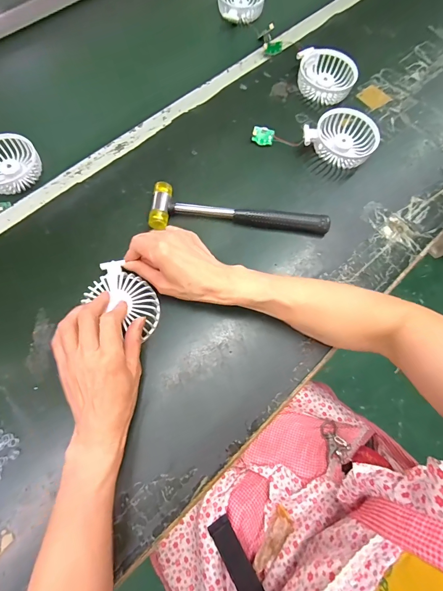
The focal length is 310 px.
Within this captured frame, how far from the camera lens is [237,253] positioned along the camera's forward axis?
1.356ft

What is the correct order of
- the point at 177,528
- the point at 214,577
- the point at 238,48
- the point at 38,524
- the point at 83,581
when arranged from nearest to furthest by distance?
the point at 83,581 → the point at 38,524 → the point at 214,577 → the point at 177,528 → the point at 238,48

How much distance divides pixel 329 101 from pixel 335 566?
1.925ft

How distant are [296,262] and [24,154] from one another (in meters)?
0.43

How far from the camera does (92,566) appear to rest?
10.26 inches

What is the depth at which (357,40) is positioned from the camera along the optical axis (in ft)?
1.82

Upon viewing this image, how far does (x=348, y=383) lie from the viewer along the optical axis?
102.2 cm

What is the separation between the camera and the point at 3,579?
0.29 metres

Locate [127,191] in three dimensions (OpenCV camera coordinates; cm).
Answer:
(-13.1, -14.6, 43.0)

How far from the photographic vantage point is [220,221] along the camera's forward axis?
417 mm

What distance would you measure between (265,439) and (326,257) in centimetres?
26.3

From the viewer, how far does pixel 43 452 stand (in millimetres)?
324

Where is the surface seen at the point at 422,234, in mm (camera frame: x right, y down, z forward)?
(283, -86, 432)

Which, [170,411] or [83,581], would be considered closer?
[83,581]

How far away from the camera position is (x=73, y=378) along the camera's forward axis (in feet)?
0.96

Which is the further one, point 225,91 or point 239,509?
point 225,91

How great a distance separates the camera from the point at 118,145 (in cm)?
46.5

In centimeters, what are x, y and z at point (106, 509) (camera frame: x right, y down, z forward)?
(-10.5, 19.7, 28.1)

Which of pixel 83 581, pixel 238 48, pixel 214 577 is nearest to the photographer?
pixel 83 581

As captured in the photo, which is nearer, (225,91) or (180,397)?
(180,397)

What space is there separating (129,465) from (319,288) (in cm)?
27.9

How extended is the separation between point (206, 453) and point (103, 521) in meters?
0.11

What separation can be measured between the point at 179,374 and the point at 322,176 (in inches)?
13.83
